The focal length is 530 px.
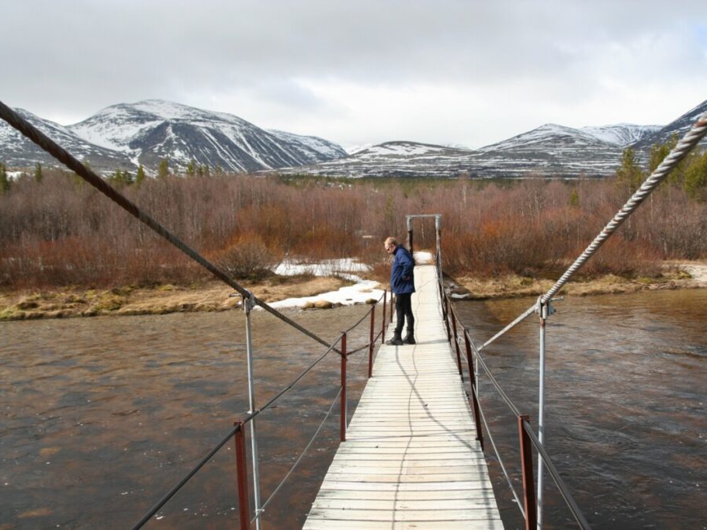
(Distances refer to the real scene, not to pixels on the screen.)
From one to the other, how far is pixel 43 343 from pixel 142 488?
465 inches

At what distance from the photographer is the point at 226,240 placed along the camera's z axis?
3639 cm

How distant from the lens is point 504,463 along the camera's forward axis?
23.9 ft

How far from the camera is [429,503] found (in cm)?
423

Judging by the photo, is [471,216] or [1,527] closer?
[1,527]

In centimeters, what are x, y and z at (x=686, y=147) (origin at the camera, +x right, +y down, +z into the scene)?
(94, -33, 147)

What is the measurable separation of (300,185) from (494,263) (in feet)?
170

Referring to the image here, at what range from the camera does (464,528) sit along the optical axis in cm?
386

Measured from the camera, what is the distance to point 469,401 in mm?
7209

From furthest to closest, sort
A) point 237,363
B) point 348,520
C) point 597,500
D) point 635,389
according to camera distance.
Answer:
point 237,363
point 635,389
point 597,500
point 348,520

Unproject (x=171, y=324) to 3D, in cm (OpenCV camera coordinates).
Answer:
(-679, 222, 1971)

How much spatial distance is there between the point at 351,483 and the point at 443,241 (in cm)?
2572

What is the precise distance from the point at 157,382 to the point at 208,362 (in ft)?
5.67

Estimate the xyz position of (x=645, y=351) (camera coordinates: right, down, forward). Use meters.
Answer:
(7.34, 2.18, 13.05)

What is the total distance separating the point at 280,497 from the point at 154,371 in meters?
7.50

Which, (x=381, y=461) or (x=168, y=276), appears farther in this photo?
(x=168, y=276)

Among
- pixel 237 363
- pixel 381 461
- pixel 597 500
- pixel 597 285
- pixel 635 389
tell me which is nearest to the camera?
pixel 381 461

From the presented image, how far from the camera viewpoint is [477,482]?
4.51 meters

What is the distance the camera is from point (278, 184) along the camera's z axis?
2355 inches

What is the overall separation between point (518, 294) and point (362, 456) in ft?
67.0

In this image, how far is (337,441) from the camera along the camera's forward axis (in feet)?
27.7

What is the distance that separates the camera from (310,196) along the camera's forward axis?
4972cm

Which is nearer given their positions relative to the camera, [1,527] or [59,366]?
[1,527]
